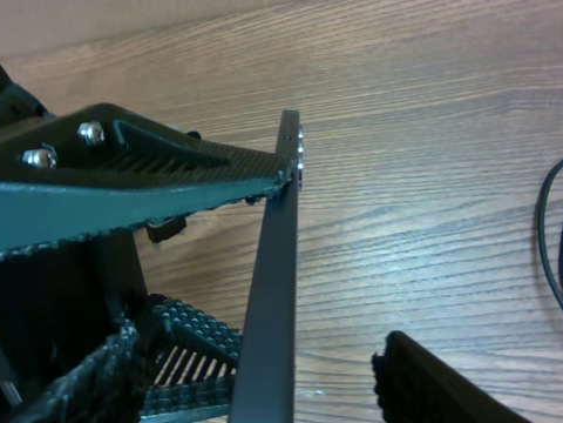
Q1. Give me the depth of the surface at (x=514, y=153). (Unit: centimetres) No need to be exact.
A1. 33 centimetres

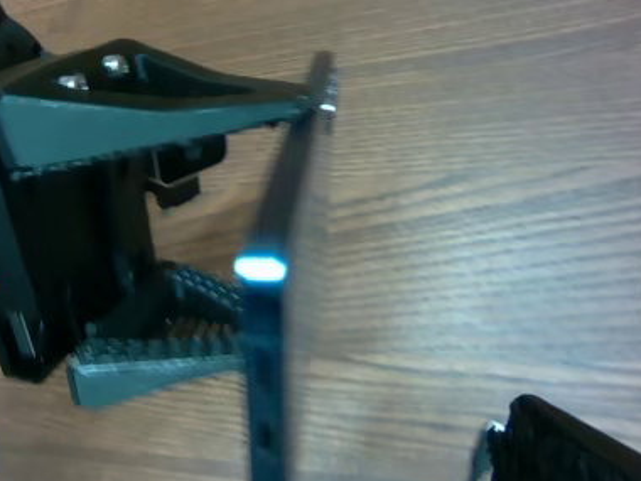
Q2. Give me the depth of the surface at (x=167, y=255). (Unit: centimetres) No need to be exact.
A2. 41 centimetres

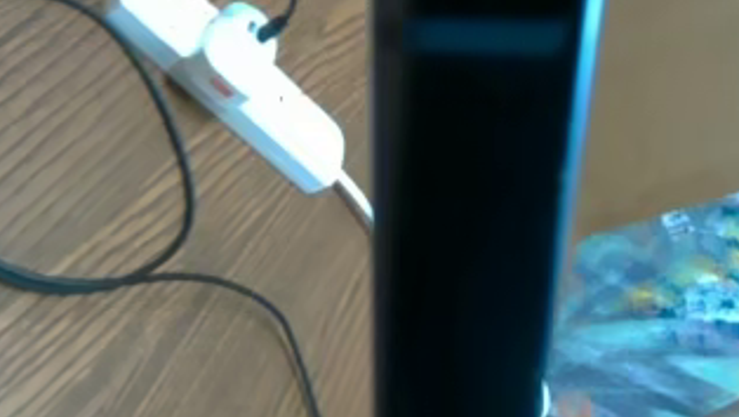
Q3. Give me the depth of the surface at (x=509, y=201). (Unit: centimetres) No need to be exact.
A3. 5 centimetres

